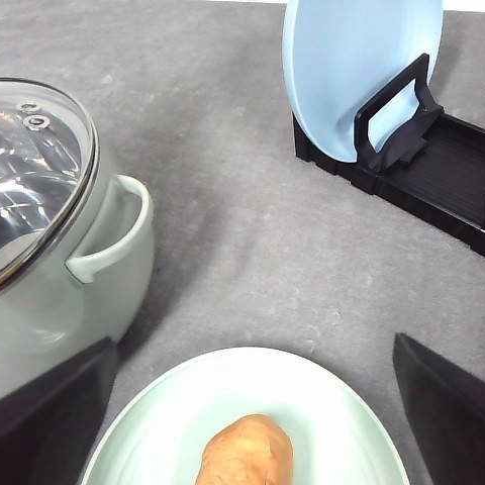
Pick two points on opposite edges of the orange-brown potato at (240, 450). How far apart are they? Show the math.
Physical span ≈ 5.1 cm
Opposite edges: (204, 450), (291, 450)
Apparent span = 291 − 204 = 87 px
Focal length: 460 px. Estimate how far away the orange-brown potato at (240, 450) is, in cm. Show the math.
Distance from the camera = focal length × physical span ÷ apparent span = 460 × 5.1 ÷ 87 = 27.0 cm
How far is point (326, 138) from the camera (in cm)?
39.9
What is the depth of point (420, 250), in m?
0.383
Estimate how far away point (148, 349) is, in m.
0.362
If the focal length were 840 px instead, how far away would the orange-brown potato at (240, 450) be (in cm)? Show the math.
Distance from the camera = focal length × physical span ÷ apparent span = 840 × 5.1 ÷ 87 = 49.2 cm
